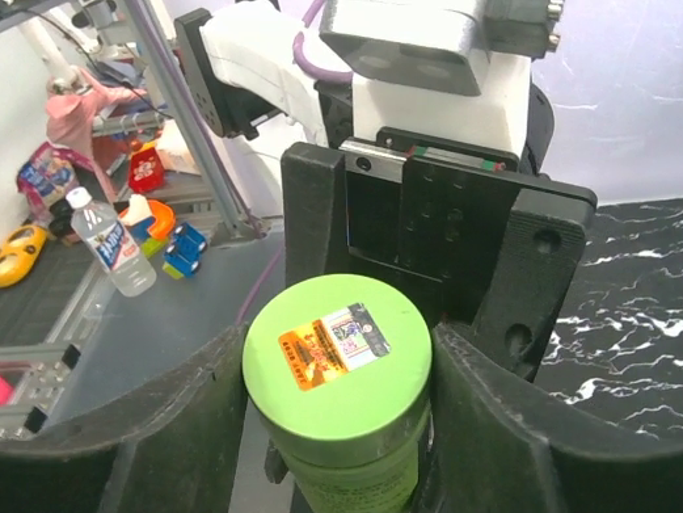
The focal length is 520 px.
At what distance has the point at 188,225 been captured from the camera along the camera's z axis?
91.0cm

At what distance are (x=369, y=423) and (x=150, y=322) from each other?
769mm

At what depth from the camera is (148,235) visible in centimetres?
96.0

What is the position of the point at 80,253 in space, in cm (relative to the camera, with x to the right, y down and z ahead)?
(-121.2, -1.2, 238.2)

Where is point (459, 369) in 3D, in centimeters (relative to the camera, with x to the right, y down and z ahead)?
(2.5, 2.4, 10.7)

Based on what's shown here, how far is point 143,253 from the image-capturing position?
2.830 ft

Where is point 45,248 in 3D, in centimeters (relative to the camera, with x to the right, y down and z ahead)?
(-143.5, -3.8, 247.9)

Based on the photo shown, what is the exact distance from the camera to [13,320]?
2115 mm

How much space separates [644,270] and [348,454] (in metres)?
0.683

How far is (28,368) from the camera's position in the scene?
79.7 centimetres

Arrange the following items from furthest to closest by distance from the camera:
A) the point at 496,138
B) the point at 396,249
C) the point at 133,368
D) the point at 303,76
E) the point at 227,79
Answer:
the point at 133,368 → the point at 227,79 → the point at 303,76 → the point at 396,249 → the point at 496,138

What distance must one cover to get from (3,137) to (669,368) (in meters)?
2.855

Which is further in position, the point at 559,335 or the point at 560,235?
the point at 559,335

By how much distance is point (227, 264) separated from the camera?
34.55 inches

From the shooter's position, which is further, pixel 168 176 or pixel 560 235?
pixel 168 176

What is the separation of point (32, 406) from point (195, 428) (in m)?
0.759

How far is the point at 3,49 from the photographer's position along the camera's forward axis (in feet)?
8.270

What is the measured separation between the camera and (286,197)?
0.180m

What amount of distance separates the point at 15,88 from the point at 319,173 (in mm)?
3009

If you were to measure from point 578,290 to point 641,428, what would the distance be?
0.653 feet

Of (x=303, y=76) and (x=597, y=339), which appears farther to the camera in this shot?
(x=597, y=339)

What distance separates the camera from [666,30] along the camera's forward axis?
0.655 meters

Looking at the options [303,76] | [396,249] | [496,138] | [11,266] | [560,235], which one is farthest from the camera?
[11,266]
